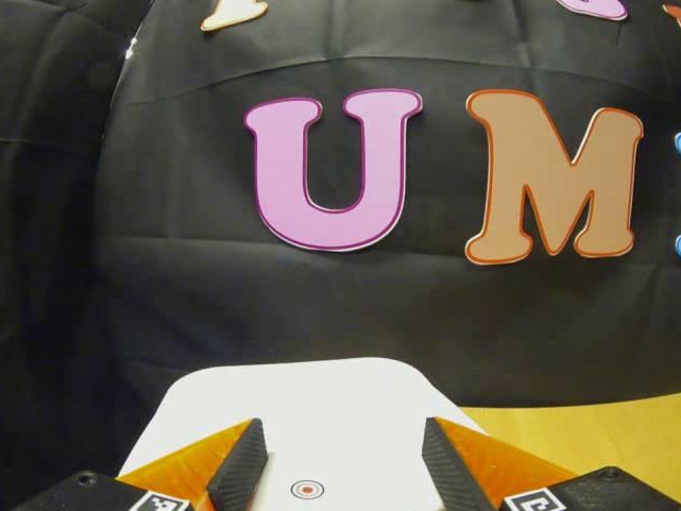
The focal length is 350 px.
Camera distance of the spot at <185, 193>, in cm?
About 61 cm.

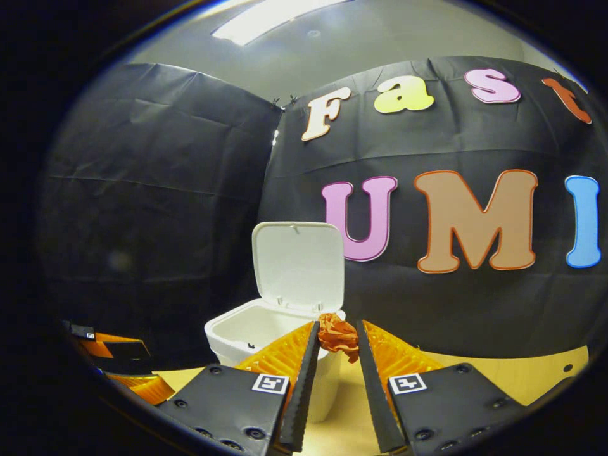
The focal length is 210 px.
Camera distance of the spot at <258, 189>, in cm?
About 110 cm.

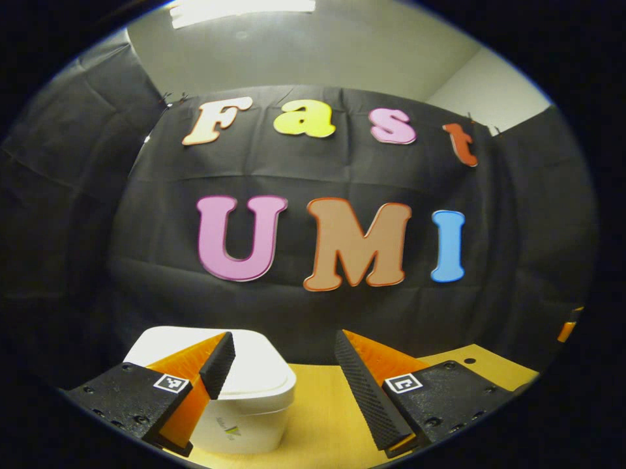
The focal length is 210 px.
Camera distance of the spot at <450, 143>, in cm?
About 63 cm.

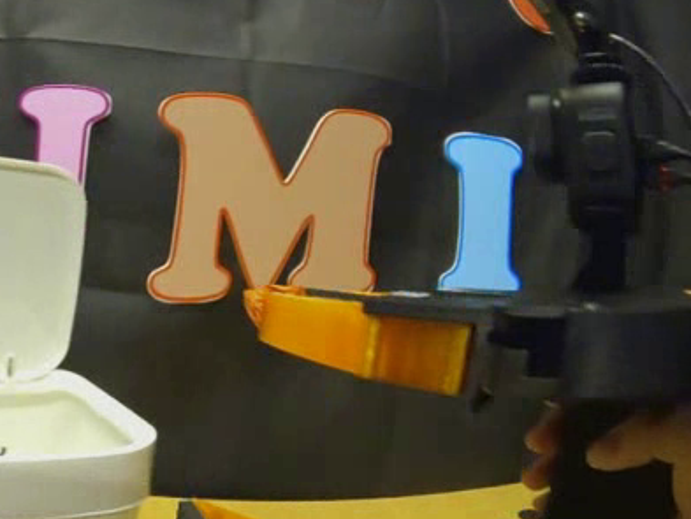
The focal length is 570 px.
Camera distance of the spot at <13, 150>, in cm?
About 60 cm.

